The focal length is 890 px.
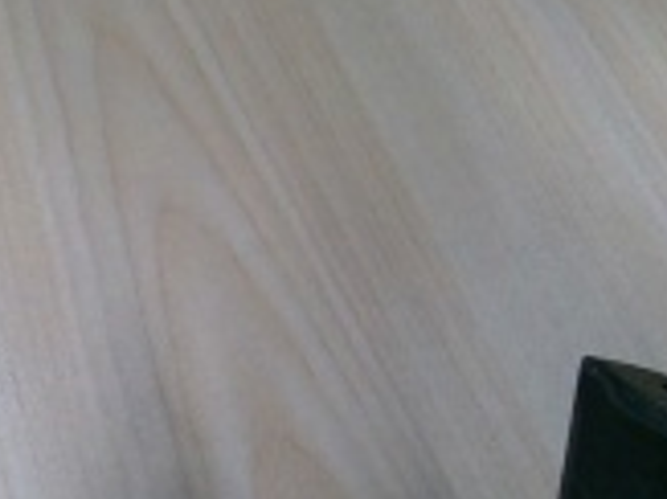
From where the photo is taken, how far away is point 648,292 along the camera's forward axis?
0.147 meters

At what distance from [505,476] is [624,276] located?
0.124 ft

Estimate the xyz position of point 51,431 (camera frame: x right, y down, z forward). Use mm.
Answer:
(-45, 29, 134)

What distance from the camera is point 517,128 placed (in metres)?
0.159

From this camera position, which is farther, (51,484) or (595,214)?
(595,214)

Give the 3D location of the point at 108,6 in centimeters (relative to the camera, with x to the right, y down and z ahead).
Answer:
(-4.3, -4.7, 17.1)

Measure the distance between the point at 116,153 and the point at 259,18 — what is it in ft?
0.123

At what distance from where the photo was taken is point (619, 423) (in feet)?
0.294

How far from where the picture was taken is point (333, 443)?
13.5 centimetres

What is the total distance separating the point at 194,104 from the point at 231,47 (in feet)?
0.045

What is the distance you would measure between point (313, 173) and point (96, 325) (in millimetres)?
45

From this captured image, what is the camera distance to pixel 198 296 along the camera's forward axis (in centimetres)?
14.5

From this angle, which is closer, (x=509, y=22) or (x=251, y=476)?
(x=251, y=476)

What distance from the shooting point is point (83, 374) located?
138 mm

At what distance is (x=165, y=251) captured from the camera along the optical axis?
148 millimetres

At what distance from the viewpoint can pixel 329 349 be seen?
0.141 metres

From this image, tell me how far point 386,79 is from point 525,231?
0.037 metres

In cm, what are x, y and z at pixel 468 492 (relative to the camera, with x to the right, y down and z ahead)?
(1.9, 3.6, 13.2)

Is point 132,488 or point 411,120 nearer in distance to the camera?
point 132,488

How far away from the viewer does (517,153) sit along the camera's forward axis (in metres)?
0.158

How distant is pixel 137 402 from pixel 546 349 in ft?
0.209
